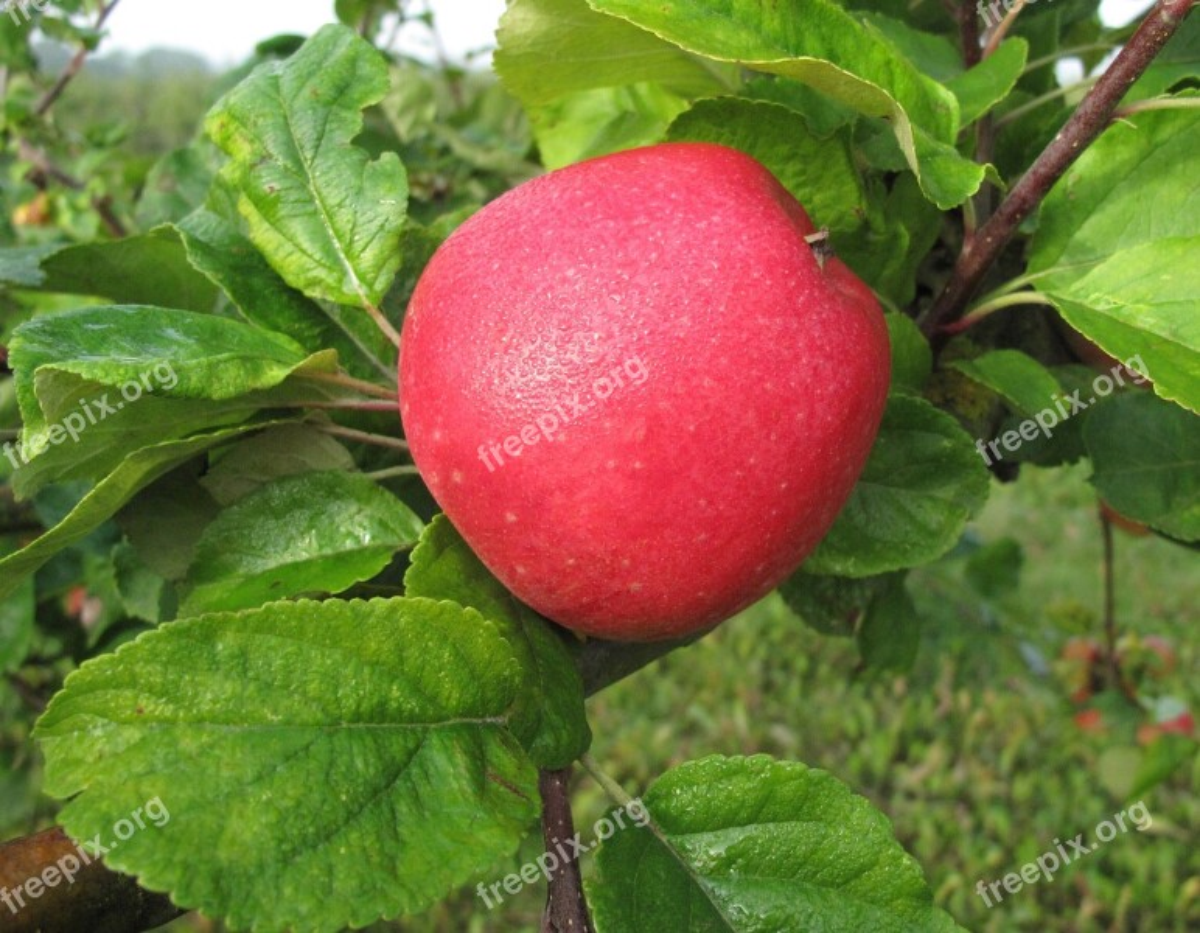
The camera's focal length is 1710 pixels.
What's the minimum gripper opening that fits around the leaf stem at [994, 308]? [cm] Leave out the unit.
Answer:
0.2
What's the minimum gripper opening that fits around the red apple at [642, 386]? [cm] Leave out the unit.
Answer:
7.5
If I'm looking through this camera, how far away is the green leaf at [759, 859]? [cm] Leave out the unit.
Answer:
26.2
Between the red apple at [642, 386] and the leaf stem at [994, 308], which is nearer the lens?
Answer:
red apple
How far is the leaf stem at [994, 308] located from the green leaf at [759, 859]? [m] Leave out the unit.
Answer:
0.103
